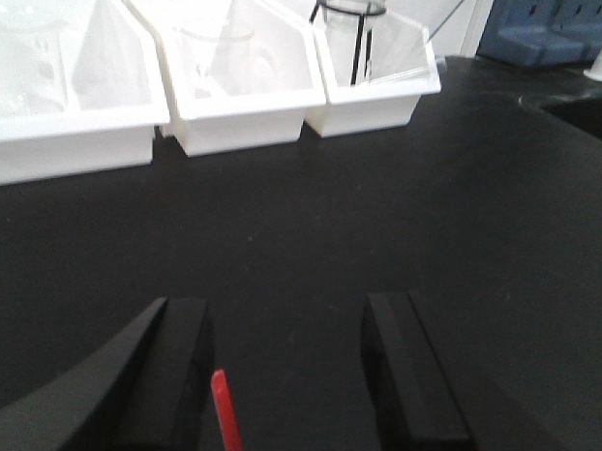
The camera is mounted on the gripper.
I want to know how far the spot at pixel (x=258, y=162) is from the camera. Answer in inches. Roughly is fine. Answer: Maybe 19 inches.
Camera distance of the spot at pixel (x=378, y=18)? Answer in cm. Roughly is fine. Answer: Around 59 centimeters.
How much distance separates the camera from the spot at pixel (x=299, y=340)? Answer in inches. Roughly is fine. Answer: 12 inches, roughly.
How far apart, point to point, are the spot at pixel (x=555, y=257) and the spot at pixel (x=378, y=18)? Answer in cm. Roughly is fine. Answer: 35 centimeters or so.
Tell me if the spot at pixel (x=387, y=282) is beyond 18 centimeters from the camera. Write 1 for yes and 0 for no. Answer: 1
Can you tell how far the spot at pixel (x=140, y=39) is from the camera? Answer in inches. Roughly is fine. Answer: Maybe 16 inches.
